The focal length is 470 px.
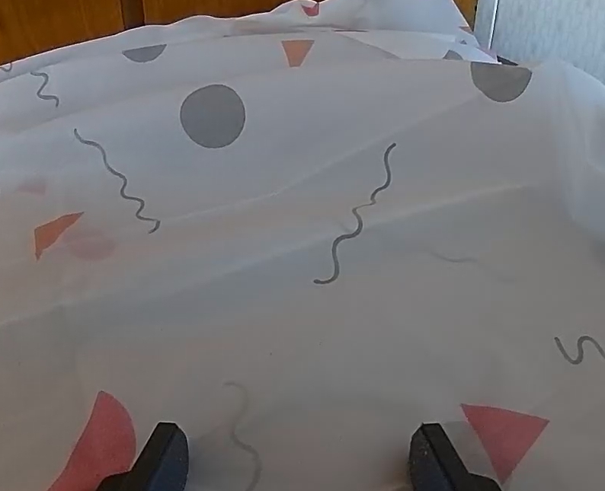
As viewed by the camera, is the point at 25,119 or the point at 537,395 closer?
the point at 537,395

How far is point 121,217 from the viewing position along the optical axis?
19.7 centimetres

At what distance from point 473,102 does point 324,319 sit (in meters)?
0.125

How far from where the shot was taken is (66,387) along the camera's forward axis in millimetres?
128

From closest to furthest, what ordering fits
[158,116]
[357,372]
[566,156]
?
[357,372], [566,156], [158,116]

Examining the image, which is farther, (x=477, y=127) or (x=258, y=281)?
(x=477, y=127)

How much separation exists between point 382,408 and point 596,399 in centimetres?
7.3

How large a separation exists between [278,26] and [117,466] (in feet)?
1.153

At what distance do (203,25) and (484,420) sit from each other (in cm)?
37.8

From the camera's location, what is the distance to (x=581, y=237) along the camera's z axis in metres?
0.187

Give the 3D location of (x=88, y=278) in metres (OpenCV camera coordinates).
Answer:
(-0.081, 0.011, 0.165)

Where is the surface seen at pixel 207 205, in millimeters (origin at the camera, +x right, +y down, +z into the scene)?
(-41, -18, 201)

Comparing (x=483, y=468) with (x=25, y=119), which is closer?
(x=483, y=468)

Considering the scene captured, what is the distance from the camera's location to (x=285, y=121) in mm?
209

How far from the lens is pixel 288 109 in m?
0.208

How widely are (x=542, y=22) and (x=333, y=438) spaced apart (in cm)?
48.8

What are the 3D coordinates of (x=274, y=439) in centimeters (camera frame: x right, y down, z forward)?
(-0.7, 5.1, 11.7)

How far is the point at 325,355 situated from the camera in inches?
5.50

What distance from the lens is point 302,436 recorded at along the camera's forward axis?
11.8cm

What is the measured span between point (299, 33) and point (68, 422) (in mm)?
297

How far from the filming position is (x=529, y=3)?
1.390 ft

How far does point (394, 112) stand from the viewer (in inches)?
8.06

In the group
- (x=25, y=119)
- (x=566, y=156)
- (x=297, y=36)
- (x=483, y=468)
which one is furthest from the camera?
(x=297, y=36)
